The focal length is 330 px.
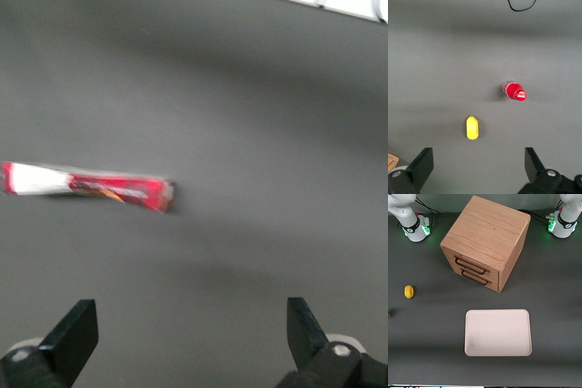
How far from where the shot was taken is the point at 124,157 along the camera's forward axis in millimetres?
529

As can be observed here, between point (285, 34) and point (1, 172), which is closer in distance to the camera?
point (285, 34)

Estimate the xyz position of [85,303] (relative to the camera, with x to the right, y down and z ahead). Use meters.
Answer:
(-0.046, 0.047, 0.142)

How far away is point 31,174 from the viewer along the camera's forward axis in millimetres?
430

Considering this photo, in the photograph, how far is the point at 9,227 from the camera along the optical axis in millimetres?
549

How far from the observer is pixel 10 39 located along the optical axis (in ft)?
1.70

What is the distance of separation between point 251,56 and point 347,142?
206 millimetres

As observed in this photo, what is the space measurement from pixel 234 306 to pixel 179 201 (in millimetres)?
200

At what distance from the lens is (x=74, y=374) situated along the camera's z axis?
126 millimetres

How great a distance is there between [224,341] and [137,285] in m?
0.18

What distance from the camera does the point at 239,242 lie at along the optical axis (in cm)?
53.6

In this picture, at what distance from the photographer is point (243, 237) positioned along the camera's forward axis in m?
0.53

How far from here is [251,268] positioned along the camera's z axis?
1.769ft

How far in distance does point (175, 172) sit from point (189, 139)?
5.5 centimetres

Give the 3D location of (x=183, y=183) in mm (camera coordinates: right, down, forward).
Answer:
(-16, -17, 530)

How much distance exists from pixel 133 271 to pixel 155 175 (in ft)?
0.54

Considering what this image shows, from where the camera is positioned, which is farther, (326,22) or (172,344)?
(172,344)

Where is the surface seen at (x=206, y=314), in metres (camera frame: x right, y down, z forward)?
(0.021, 0.205, 0.551)

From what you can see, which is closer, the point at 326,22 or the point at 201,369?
the point at 326,22

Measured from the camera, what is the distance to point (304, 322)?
119 mm

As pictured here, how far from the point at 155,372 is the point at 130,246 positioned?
0.23m
